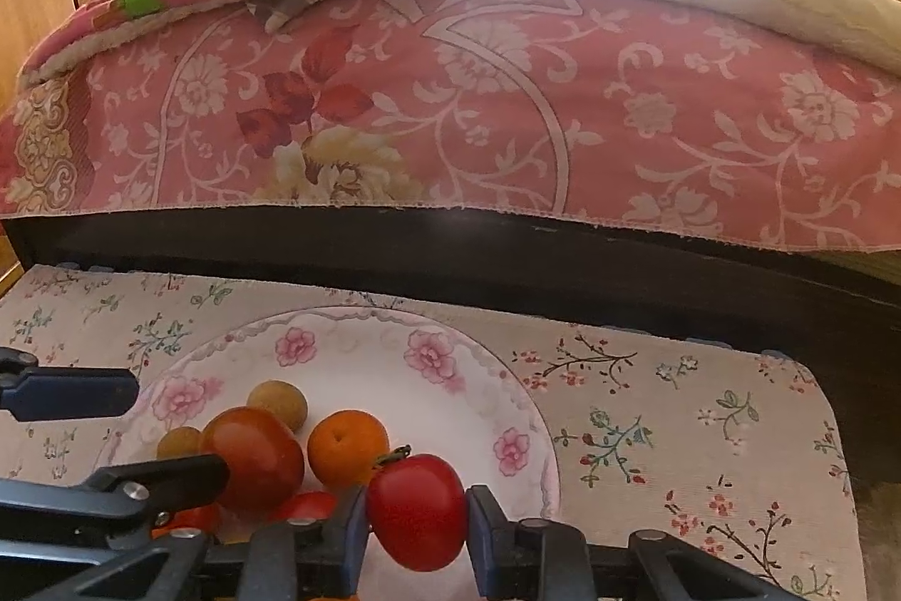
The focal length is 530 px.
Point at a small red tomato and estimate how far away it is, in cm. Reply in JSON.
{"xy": [418, 511], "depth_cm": 13.1}
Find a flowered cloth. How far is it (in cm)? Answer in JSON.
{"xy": [681, 392], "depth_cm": 23.1}
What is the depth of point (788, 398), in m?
0.217
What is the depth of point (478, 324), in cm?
27.3
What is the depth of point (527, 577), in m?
0.097
